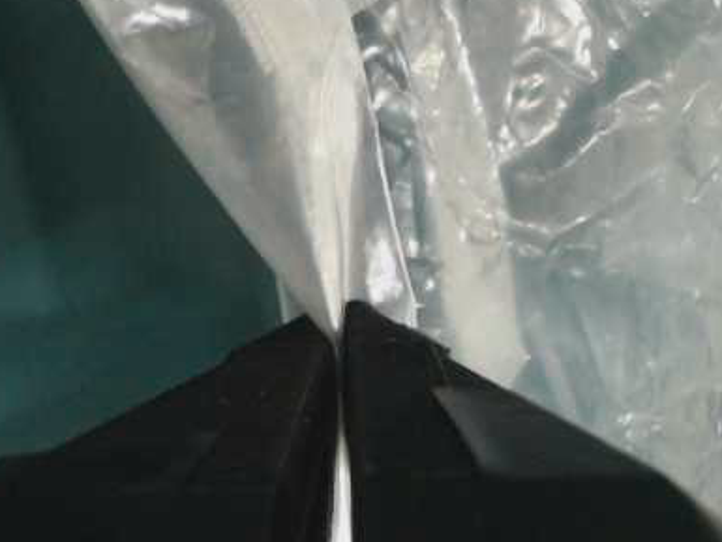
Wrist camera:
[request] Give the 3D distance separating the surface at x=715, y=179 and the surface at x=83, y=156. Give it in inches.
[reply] Roughly 4.4 in in a straight line.
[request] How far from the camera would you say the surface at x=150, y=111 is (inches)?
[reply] Depth: 6.1 in.
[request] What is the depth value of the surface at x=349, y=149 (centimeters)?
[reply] Roughly 16.7 cm.
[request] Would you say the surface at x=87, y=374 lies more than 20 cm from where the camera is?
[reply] No.
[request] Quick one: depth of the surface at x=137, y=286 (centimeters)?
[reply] 14.3 cm or so.
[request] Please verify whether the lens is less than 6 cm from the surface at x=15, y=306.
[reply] No.
